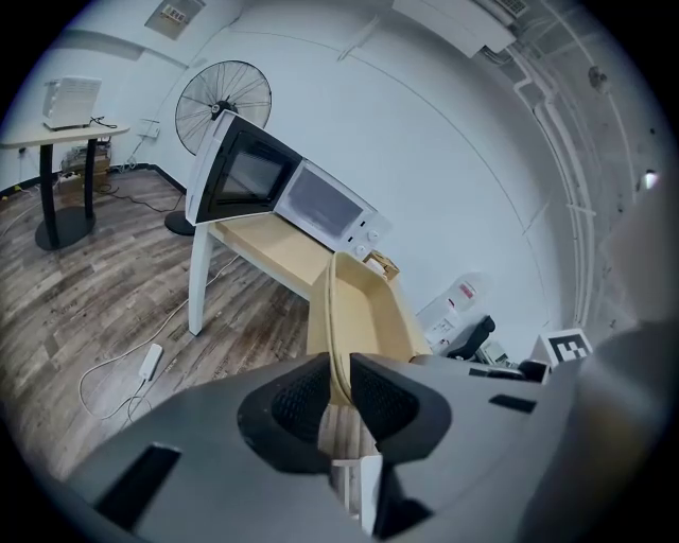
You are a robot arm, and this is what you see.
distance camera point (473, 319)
1785 millimeters

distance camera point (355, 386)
96 millimeters

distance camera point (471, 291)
1469 millimeters

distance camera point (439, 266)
1554 millimeters

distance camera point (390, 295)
211 millimeters

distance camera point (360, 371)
94 millimeters

